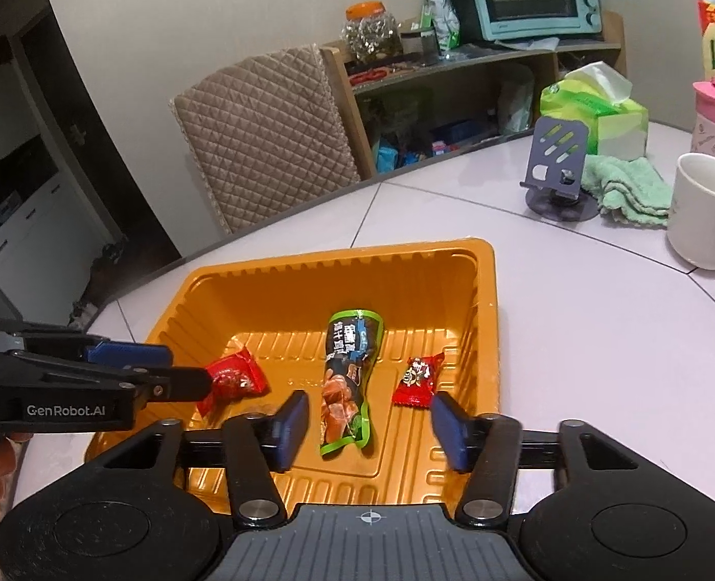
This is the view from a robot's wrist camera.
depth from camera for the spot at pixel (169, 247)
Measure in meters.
2.344 meters.
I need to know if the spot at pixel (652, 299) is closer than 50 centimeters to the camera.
Yes.
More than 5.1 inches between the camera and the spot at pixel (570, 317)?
Yes.
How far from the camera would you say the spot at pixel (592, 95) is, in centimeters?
36.4 centimeters.
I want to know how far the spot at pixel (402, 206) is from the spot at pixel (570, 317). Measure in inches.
9.7 inches.
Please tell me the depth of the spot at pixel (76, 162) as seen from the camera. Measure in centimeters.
231.5 centimeters.
